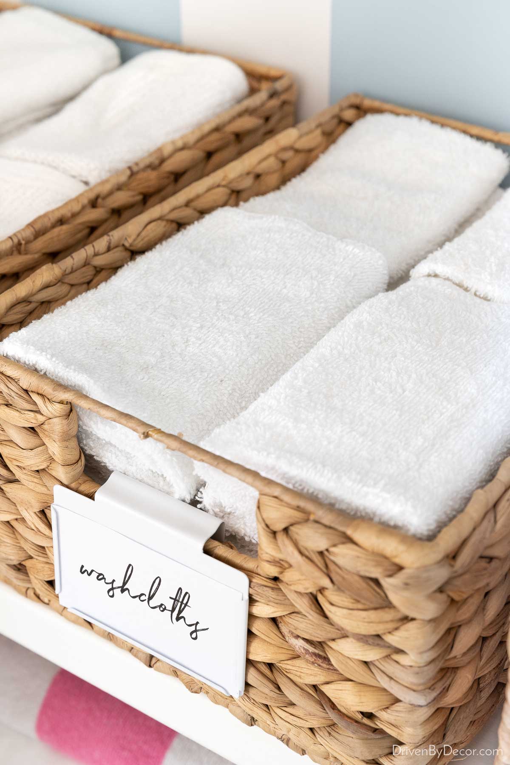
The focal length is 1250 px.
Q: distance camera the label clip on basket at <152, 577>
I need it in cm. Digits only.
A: 44.8
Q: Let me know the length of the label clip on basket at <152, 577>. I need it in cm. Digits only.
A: 9.3
